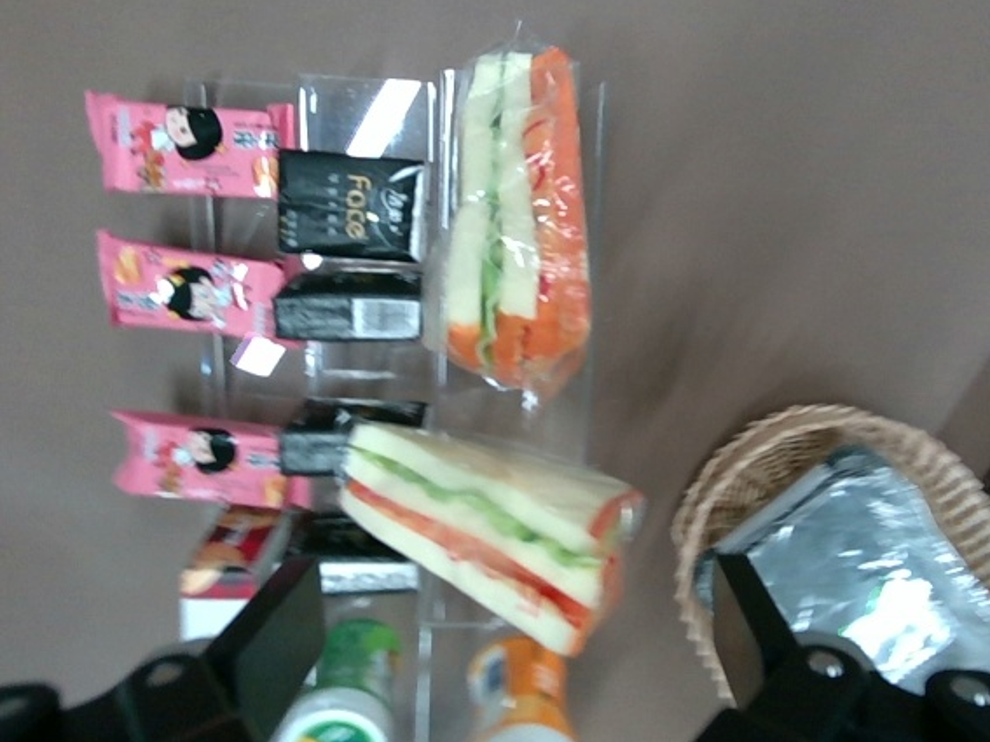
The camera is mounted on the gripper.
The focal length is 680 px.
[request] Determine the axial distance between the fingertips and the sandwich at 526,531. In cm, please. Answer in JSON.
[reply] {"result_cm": 11}
